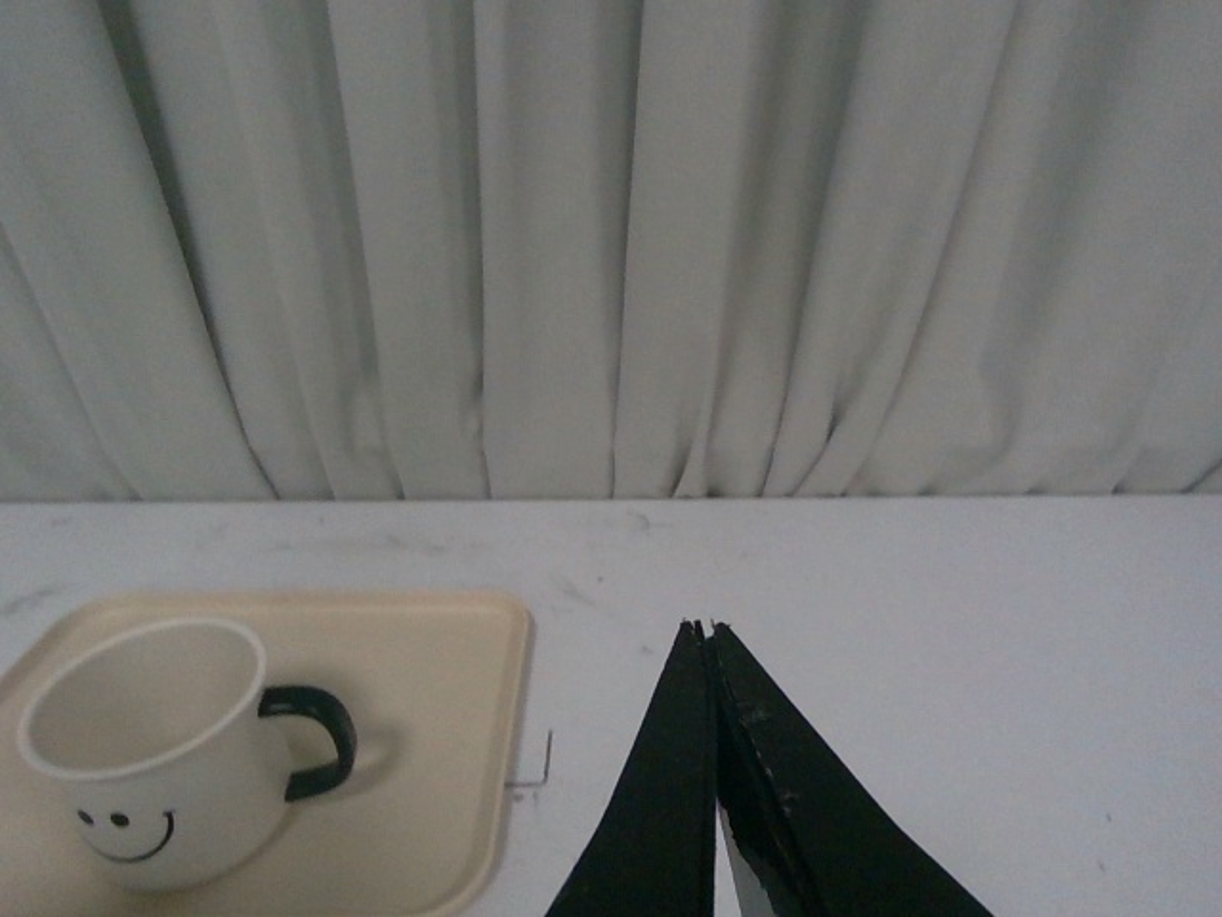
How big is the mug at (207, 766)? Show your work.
Physical size: about 11.7 cm
Endpoints: (114, 637), (262, 843)
Size in pixels = sqrt((262 - 114)^2 + (843 - 637)^2) = 254 px
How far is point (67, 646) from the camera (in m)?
0.479
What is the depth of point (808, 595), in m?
0.528
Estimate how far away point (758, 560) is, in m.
0.559
